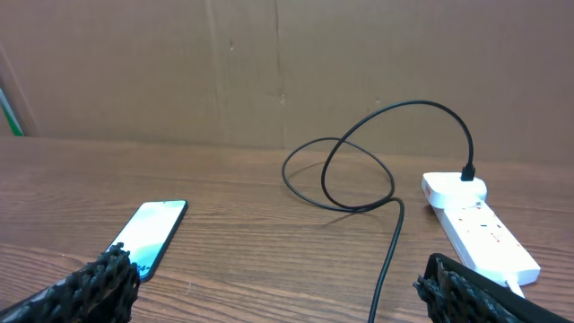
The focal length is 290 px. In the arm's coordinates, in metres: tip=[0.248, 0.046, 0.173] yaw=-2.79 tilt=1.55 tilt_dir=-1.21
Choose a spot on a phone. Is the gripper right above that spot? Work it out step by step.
Phone: pixel (146, 234)
Spot straight below the gripper: below the picture
Error right in the picture ≈ -0.197 m
Error up in the picture ≈ 0.237 m
Picture right, in the arm's axes = (cos(yaw), sin(yaw)) = (cos(-2.79), sin(-2.79)) = (-0.939, -0.344)
Picture up, in the arm's axes = (-sin(yaw), cos(yaw)) = (0.344, -0.939)
Move = error right × picture right + error up × picture up = -0.197 × (-0.939, -0.344) + 0.237 × (0.344, -0.939) = (0.267, -0.155) m
New position = tip + move = (0.248, 0.046) + (0.267, -0.155) = (0.515, -0.109) m
Distance to move = √(0.267² + (-0.155)²) = 0.309 m
Lined up (within 0.02 m)? 0.309 ≥ 0.02, so no
